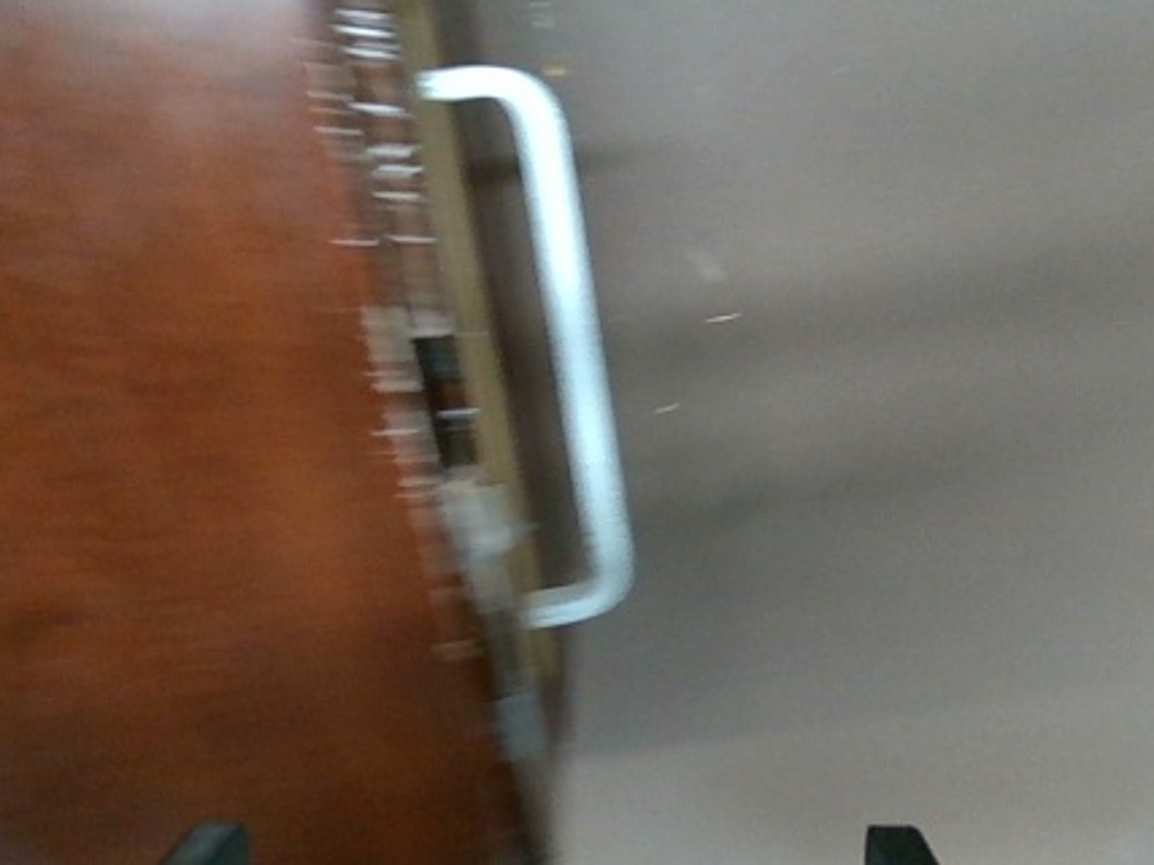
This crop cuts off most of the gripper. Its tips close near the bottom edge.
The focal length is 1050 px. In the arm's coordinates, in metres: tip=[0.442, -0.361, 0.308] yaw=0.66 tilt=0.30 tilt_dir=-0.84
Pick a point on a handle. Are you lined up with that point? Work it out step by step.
Handle: at (528, 104)
Where the gripper would land: (578, 423)
Gap right in the image ≈ -0.011 m
Gap up in the image ≈ 0.100 m
Image right, in the arm's axes = (cos(yaw), sin(yaw)) = (cos(0.66), sin(0.66)) = (0.790, 0.613)
Image up, in the arm's axes = (-sin(yaw), cos(yaw)) = (-0.613, 0.790)
Move = gap right * image right + gap up * image up = -0.011 * (0.790, 0.613) + 0.100 * (-0.613, 0.790) = (-0.070, 0.072) m
New position = tip + move = (0.442, -0.361) + (-0.070, 0.072) = (0.372, -0.289) m
Distance to move = sqrt((-0.070)^2 + 0.072^2) = 0.100 m
Lined up (within 0.02 m)? 0.100 >= 0.02, so no
